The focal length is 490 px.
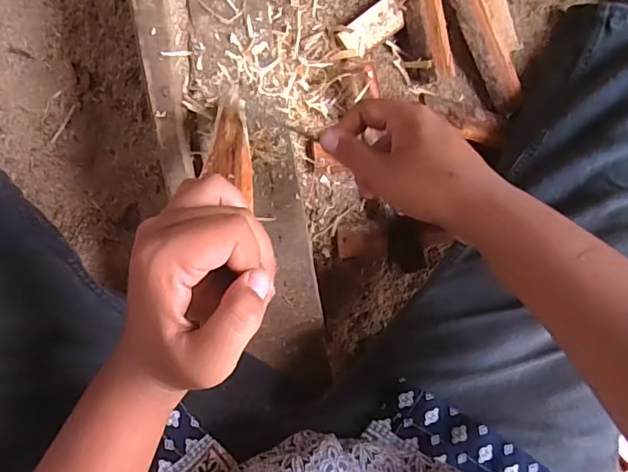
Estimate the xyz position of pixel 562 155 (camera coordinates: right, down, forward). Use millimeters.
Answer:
(252, -82, 507)

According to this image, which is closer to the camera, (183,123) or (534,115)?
(183,123)

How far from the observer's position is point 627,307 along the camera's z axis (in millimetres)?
261

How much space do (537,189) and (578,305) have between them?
0.760 ft

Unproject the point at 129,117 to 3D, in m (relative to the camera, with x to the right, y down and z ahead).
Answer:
(-0.204, -0.131, 0.537)

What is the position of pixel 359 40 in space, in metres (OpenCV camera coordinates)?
(0.052, -0.226, 0.569)

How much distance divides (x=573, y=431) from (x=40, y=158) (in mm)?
582

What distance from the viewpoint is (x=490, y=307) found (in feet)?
1.34

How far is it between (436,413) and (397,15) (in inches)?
17.25

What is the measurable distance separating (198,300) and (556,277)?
0.20 meters

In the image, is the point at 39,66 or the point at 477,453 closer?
the point at 477,453

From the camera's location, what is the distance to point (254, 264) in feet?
0.87

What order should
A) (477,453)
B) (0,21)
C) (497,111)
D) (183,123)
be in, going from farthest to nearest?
(497,111) > (0,21) > (183,123) > (477,453)

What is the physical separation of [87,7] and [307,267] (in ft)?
1.22

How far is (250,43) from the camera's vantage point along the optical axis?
1.447 feet

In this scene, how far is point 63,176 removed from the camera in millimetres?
555

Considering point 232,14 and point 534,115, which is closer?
point 232,14

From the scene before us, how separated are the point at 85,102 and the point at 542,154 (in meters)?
0.50

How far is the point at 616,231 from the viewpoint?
0.45 m

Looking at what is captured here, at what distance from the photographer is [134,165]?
54.8 centimetres

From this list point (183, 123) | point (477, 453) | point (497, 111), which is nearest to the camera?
point (477, 453)

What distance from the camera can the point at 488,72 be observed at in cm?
60.0

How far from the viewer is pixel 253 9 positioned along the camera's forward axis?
441mm
